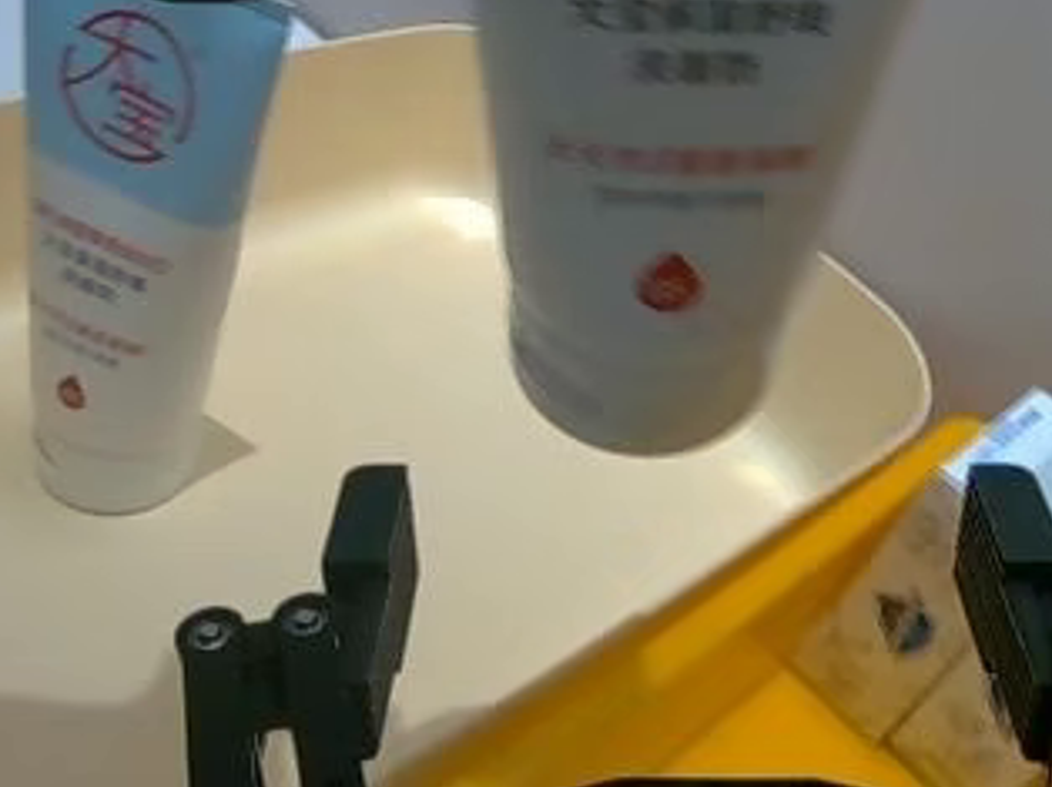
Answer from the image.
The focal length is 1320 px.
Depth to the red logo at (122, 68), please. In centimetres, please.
32.0 cm.
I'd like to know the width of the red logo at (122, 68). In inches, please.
1.5 in.
